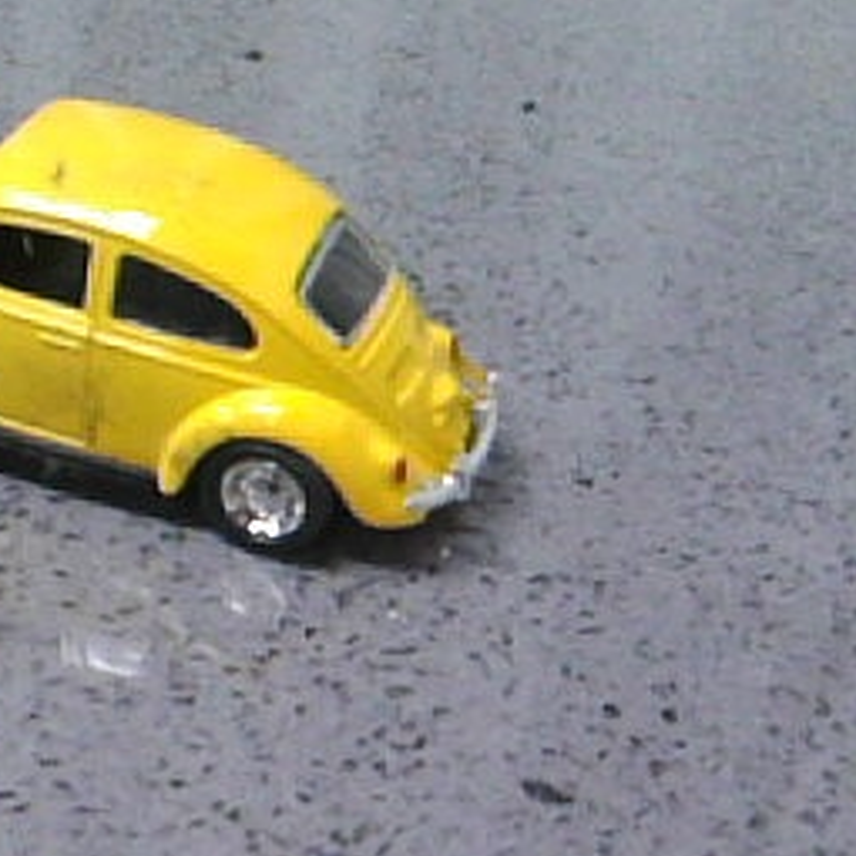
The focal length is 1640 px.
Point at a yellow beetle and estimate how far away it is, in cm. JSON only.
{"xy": [122, 287], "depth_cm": 20.6}
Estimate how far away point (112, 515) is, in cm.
21.6
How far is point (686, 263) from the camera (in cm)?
30.4
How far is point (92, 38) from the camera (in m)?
0.337
